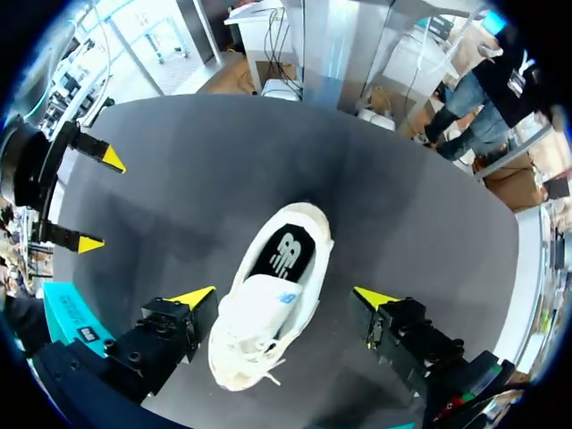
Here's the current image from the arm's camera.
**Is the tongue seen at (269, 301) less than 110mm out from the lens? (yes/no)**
No

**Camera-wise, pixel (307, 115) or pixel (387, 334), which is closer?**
Pixel (387, 334)

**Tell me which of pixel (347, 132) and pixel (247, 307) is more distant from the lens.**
Pixel (347, 132)

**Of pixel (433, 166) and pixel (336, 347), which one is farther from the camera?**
Pixel (433, 166)

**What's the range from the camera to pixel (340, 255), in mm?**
268mm

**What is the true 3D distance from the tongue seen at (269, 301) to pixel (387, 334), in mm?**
145mm

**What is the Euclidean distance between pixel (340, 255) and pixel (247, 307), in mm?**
155mm

